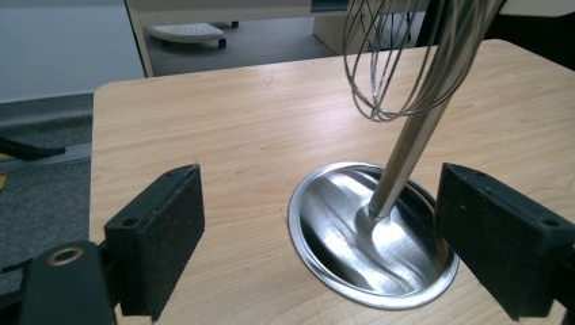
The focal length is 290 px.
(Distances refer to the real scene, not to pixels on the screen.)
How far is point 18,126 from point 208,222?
136.5 centimetres

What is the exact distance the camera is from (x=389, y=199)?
0.241 meters

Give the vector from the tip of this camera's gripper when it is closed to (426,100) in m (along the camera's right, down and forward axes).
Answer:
(0.072, -0.043, 0.059)

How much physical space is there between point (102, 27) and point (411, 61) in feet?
3.702

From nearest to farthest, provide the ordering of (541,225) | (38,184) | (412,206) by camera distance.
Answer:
(541,225), (412,206), (38,184)

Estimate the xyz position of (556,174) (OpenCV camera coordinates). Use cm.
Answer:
(30.7, 1.3, 33.1)

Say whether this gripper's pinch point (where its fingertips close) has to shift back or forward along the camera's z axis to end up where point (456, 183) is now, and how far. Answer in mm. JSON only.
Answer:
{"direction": "back", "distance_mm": 26}

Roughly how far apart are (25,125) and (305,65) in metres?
1.289

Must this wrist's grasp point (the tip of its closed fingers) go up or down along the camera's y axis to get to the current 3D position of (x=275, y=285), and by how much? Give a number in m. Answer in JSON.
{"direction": "down", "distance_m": 0.083}

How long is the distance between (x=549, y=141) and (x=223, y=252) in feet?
1.405

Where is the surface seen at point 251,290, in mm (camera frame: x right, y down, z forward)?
(-25, 92, 209)

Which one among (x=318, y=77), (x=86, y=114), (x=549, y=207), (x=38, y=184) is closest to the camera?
(x=549, y=207)

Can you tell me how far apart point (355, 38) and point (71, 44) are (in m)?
1.357

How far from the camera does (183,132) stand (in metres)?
0.326

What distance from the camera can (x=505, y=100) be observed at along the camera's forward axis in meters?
0.442

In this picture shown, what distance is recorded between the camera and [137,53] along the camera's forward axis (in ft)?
3.962

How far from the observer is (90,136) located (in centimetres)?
116.3

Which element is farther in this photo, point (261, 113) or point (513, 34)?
point (513, 34)

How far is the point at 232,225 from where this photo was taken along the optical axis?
246mm

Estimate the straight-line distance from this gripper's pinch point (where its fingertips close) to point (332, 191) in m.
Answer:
0.167

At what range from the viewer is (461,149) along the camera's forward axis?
0.348 m

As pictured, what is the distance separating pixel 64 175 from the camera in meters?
1.018

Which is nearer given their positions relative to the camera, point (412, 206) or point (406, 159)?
point (406, 159)

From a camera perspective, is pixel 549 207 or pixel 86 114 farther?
pixel 86 114

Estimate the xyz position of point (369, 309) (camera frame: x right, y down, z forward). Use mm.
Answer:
(59, 104, 206)

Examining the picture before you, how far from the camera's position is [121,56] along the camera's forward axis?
118.7cm

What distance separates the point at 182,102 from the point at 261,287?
0.827ft
